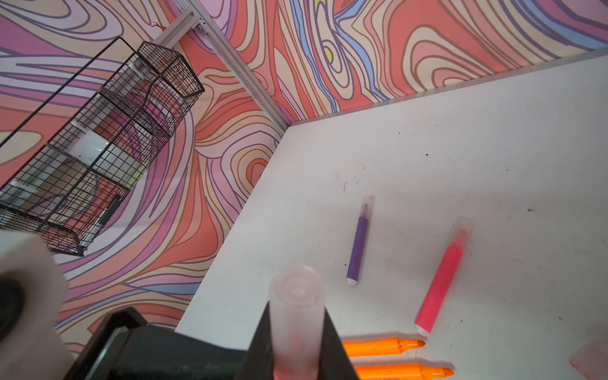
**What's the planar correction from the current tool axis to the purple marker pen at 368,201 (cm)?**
13.5 cm right and 9.4 cm down.

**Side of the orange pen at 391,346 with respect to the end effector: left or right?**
Right.

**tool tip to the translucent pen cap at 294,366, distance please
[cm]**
~2.5 cm.

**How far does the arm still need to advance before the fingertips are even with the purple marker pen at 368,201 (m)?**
~0.254 m.

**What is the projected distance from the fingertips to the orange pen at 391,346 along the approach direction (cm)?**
~7.3 cm.

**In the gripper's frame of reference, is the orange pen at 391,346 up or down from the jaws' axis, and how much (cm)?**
16.1 cm down.

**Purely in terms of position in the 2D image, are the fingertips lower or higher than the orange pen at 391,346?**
Higher.

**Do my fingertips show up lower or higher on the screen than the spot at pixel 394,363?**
Higher.

